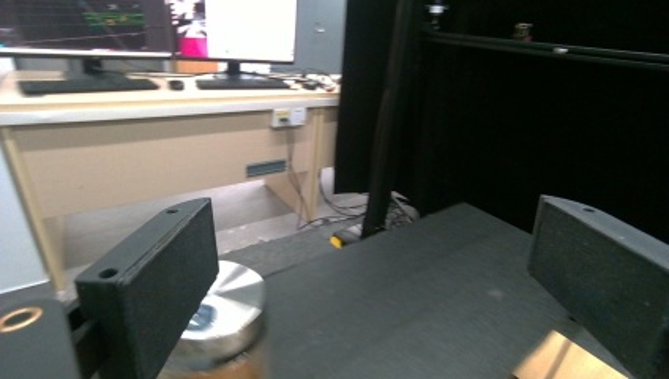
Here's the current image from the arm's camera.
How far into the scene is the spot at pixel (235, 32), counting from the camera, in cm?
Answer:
184.2 cm.
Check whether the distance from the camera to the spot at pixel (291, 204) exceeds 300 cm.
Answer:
No.
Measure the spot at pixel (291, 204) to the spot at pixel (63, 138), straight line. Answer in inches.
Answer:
49.8 in.
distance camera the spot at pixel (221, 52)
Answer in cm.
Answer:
185.4 cm.
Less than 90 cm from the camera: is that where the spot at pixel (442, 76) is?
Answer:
No.
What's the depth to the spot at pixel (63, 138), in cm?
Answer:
127.5 cm.
